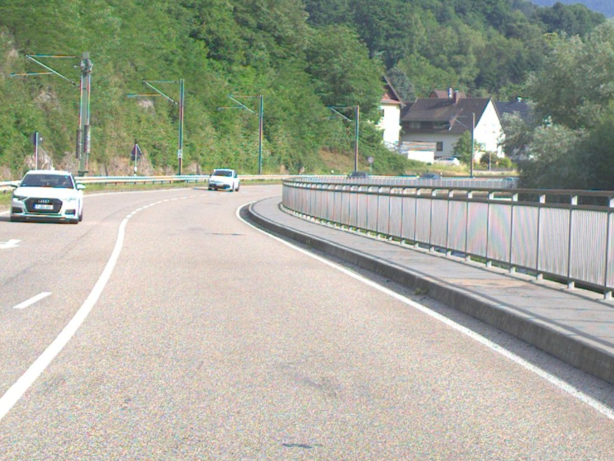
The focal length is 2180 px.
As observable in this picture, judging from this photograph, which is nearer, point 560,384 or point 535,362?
point 560,384

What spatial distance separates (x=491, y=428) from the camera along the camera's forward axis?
1237cm

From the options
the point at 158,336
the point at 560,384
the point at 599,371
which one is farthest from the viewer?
the point at 158,336

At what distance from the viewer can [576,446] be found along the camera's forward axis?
11654 mm

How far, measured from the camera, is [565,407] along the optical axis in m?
13.5

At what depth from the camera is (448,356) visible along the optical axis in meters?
17.0

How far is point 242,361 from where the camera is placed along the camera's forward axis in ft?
52.6

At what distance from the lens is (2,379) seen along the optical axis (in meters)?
14.7

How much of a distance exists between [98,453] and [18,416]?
5.38ft

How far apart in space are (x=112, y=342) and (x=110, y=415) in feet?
15.9

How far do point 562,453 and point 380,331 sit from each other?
7971mm

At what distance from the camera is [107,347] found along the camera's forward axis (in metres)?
17.1

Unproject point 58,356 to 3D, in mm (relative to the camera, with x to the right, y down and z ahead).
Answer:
(-1852, 936, 16281)

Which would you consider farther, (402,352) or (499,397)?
(402,352)

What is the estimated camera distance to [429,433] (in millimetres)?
12133

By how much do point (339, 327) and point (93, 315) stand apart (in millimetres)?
2527

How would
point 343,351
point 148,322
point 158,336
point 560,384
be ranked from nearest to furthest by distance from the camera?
point 560,384
point 343,351
point 158,336
point 148,322

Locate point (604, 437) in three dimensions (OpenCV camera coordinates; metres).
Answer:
(1.64, 1.13, 12.00)

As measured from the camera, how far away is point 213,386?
14.4 meters

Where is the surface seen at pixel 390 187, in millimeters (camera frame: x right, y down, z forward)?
(1946, -992, 51147)

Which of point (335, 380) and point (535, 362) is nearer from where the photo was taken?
point (335, 380)

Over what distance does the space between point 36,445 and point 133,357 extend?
16.1ft

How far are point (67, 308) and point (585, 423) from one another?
374 inches
